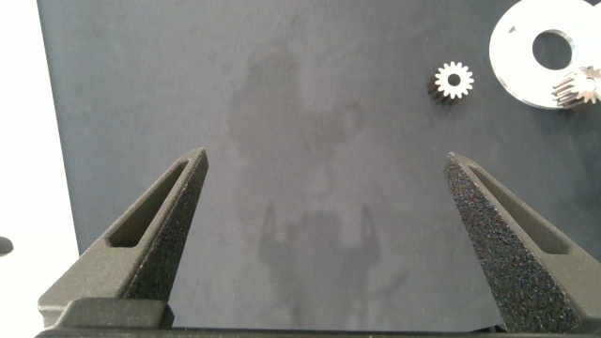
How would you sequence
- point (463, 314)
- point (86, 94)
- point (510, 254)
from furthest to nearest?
1. point (86, 94)
2. point (463, 314)
3. point (510, 254)

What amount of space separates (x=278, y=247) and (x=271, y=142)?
0.401 feet

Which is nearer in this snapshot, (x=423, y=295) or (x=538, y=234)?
(x=538, y=234)

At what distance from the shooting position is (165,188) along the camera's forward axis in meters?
0.10

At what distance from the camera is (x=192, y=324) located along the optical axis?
34.3 centimetres

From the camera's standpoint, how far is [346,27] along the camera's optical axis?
1.218 feet

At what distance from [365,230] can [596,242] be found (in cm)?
25.5

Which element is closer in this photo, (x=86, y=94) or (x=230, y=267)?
(x=230, y=267)

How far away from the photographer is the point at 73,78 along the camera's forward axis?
14.78 inches

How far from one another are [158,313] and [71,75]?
17.00 inches

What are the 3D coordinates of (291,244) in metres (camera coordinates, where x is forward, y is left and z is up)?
(0.349, 0.010, -0.087)

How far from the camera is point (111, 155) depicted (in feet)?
1.19

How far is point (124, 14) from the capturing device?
15.04 inches

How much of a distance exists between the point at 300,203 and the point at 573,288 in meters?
0.29

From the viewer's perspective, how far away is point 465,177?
107 mm

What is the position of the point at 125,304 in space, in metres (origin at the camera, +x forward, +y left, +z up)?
(0.061, 0.035, -0.027)

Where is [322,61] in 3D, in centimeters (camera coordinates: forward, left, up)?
(36.8, -2.7, 13.0)

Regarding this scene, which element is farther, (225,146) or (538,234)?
(225,146)

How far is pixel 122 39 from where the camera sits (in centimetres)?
37.9

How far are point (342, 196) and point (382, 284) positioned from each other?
107 mm

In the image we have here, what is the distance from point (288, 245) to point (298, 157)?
0.10 m

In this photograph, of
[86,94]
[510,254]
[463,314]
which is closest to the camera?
[510,254]

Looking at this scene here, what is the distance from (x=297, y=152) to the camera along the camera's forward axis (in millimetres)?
359
